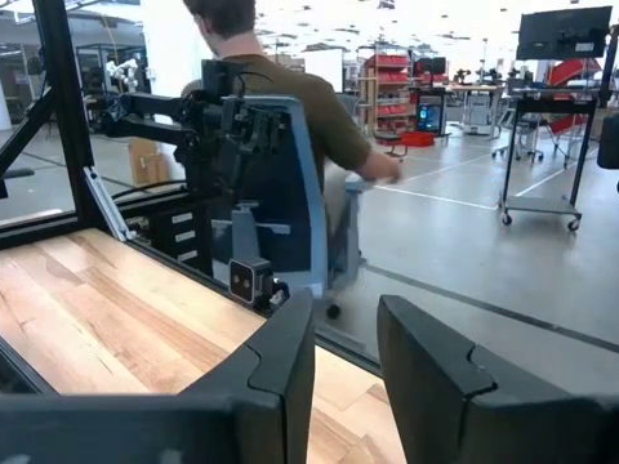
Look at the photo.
Of the two, point (227, 375) and point (173, 295), the one nearest the camera is point (227, 375).
Between point (127, 250) and point (248, 264), the one lying at greater depth is point (127, 250).
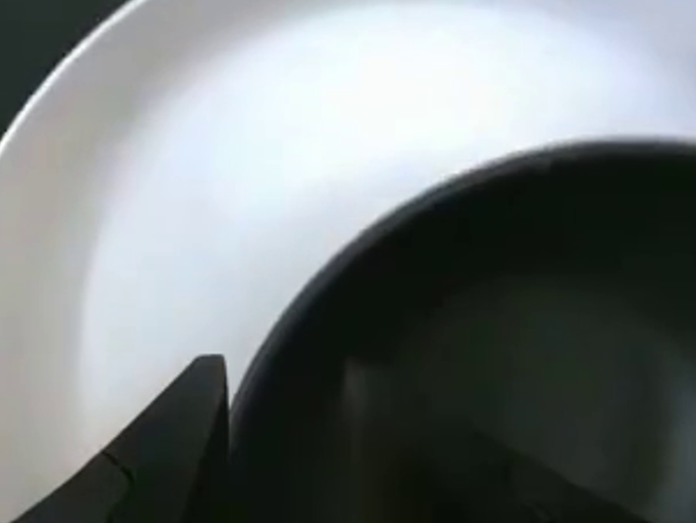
Of the two, point (447, 350) and point (1, 121), the one nearest the camera is point (447, 350).
Between point (486, 149) and point (491, 332), the one lying at greater depth is point (486, 149).
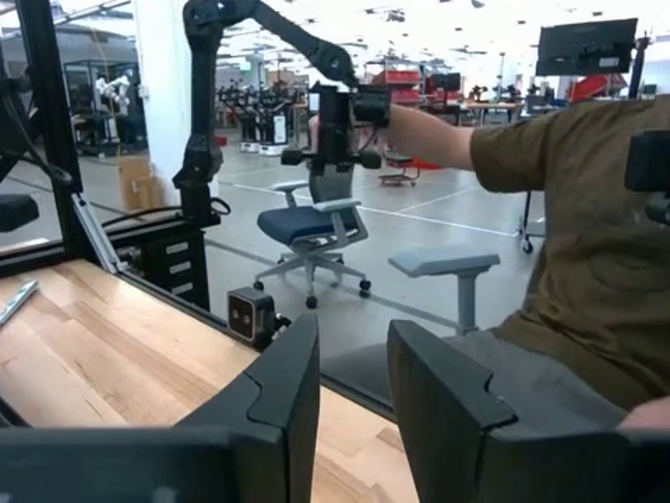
Of the two, point (38, 270) and point (191, 391), the one nearest the camera is point (191, 391).
Between point (3, 340) and point (57, 74), the one lying at greater depth is point (57, 74).
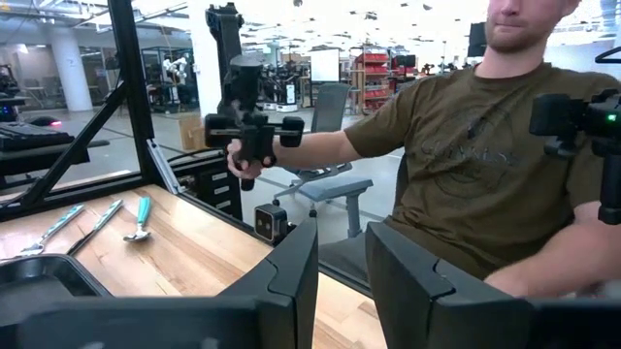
Of the two, point (358, 333) and the seated person at (485, 145), the one nearest the camera is point (358, 333).
Between point (570, 182) and point (137, 110), the one lying at greater depth is point (137, 110).
